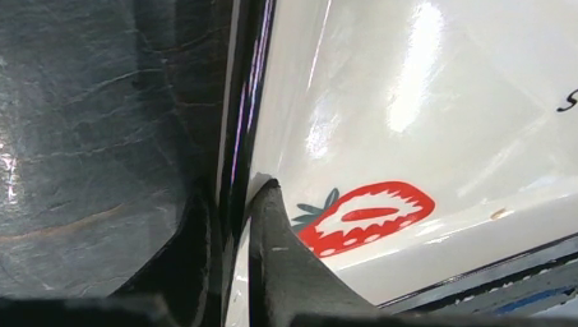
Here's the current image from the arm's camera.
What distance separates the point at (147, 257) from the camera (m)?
~0.167 m.
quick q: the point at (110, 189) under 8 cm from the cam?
No.
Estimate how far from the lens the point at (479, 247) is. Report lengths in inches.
~10.9 in.
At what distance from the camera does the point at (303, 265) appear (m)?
~0.092 m.
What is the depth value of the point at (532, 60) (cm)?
~15.8 cm.
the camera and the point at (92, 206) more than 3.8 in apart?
Yes.
